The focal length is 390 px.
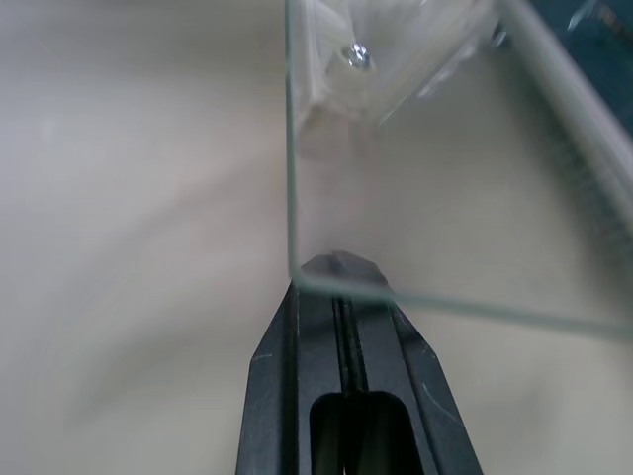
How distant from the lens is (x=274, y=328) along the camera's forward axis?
2.71 inches

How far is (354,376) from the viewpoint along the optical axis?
6.1 cm

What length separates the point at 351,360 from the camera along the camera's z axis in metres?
0.064

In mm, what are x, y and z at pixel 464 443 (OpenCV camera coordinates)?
(22, 30, 55)

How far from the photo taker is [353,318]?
0.228 feet

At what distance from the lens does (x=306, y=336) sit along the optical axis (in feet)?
0.218

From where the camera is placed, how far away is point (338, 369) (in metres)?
0.062

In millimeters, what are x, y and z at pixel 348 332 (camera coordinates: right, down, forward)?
(6, 16, 67)

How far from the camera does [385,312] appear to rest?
2.78 inches

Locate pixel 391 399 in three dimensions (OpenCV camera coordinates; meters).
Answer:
(0.012, 0.025, 0.059)

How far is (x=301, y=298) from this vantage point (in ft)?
0.238

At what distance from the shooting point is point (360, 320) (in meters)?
0.069
